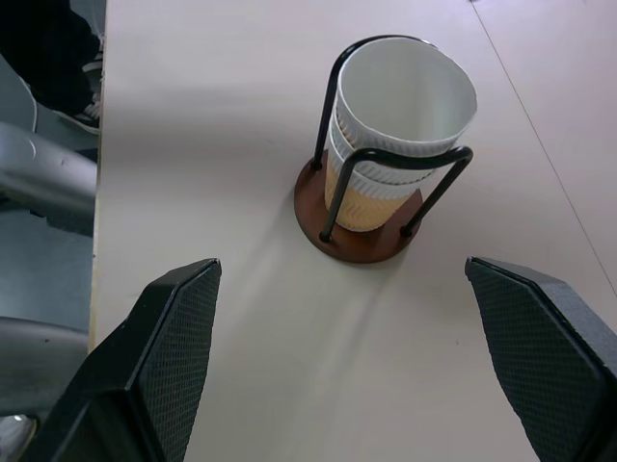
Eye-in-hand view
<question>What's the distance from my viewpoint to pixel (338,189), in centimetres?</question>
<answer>About 22.8 cm.</answer>
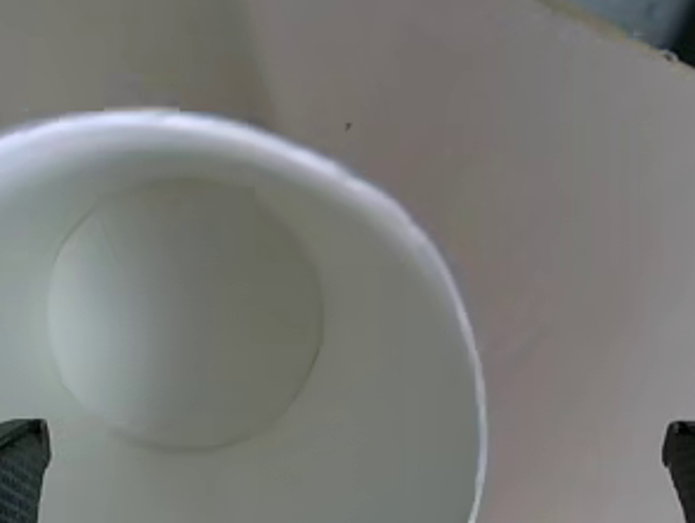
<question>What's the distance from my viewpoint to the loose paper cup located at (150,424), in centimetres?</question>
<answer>About 17.7 cm.</answer>
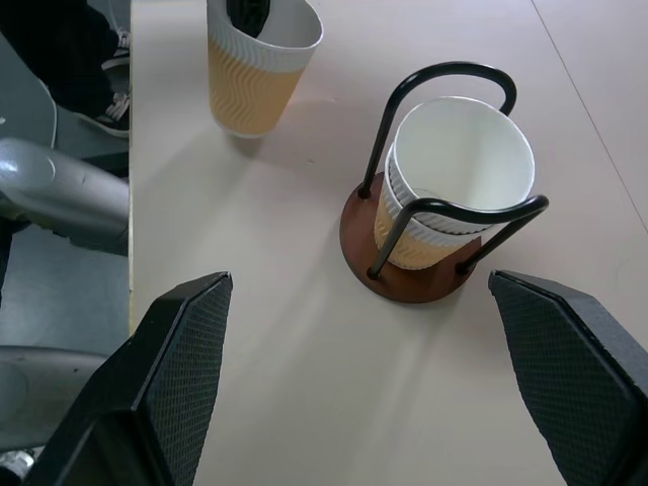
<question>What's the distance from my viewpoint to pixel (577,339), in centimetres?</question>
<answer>About 7.0 cm.</answer>
